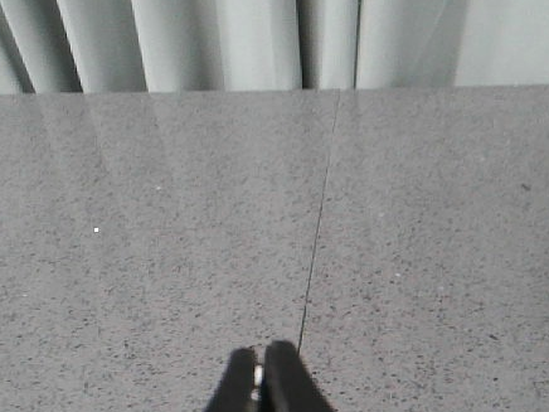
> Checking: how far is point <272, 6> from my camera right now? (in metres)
0.658 metres
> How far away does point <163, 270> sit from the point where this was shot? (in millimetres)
477 millimetres
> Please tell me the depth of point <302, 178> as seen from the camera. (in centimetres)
56.3 centimetres
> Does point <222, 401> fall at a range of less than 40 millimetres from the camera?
no
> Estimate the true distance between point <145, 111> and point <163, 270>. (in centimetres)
27.5 centimetres
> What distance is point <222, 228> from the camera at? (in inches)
20.2 inches
